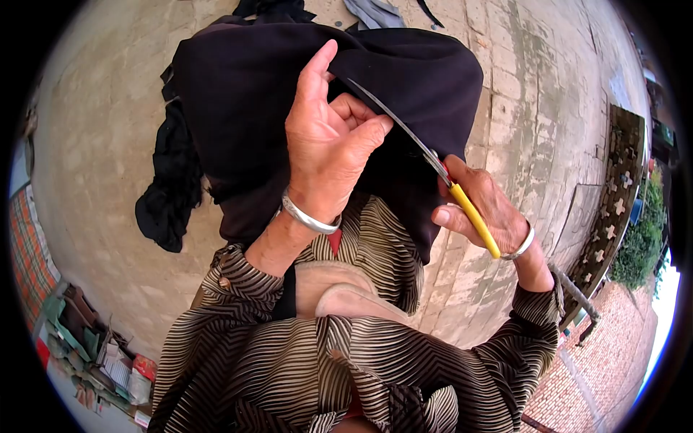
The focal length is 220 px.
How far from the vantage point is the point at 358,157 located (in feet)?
0.509

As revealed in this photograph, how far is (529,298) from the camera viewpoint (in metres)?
0.209

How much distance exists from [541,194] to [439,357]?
129.4 centimetres

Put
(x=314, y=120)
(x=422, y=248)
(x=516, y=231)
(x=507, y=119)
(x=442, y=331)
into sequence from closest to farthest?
1. (x=314, y=120)
2. (x=516, y=231)
3. (x=422, y=248)
4. (x=507, y=119)
5. (x=442, y=331)

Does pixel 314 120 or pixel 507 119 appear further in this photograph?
pixel 507 119

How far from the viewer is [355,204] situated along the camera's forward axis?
14.09 inches

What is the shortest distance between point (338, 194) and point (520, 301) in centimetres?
29.1

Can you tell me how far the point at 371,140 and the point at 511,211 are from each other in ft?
0.525

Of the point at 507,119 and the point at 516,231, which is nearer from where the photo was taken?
the point at 516,231

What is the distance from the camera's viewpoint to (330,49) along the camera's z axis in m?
0.146

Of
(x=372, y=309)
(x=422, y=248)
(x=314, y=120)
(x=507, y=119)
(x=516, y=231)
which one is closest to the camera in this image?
(x=314, y=120)

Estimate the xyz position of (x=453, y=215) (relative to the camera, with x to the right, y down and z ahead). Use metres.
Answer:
(0.089, -0.002, 0.172)

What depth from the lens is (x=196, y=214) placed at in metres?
0.713

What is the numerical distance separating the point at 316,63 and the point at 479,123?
0.817m

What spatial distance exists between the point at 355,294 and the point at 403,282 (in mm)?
77

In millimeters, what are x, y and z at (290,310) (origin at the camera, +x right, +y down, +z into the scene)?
(-72, 116, 254)

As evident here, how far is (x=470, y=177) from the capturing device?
0.634 ft

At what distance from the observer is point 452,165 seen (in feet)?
0.692

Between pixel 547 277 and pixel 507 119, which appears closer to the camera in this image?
pixel 547 277

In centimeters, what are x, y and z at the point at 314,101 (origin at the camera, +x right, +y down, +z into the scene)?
(-2.4, -8.6, 14.7)

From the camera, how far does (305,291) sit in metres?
0.270

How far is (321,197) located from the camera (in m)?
0.160

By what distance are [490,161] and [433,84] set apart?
31.61 inches
